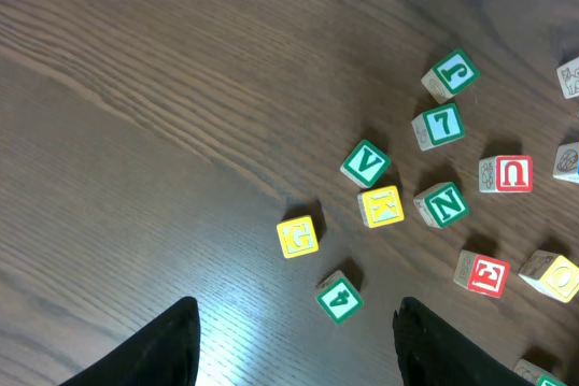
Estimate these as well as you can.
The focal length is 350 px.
How far does the yellow cube at column 295, row 230 lie from the point of view of this shot? No need to be exact.
29 cm
Looking at this photo, what's the depth of the green block at column 367, row 162? No need to be exact.
29 cm
Tell me how wide the green block at column 367, row 162 is. No need to be exact.
3 cm
Any idea how wide the yellow block at column 563, row 280 is? No need to be exact.
3 cm
To grasp the yellow cube at column 295, row 230, what opening width is needed? No need to be exact.
3 cm
